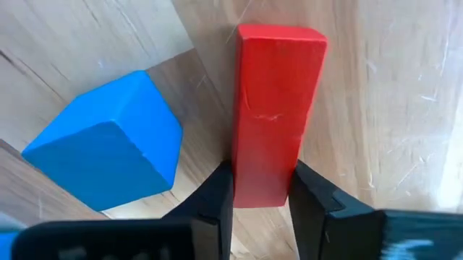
Which object has less sideways clearance from the picture's right border, the red bar block at 280,50 or the separate cube at 105,150?

the red bar block

Suppose the picture is reflected across a vertical line. Would the red bar block at 280,50 then sit to the left or right of the separate cube at 105,150?

left

